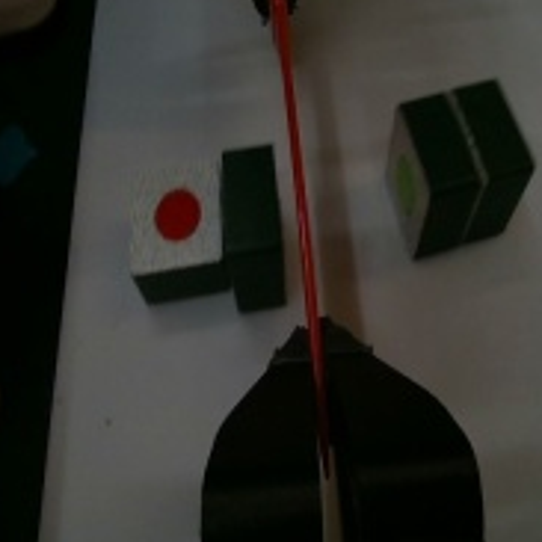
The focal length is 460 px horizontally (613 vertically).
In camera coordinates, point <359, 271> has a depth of 205 millimeters.
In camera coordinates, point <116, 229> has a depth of 226 millimeters.
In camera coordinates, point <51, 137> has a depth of 260 millimeters.
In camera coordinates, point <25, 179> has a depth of 251 millimeters.
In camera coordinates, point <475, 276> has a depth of 198 millimeters.
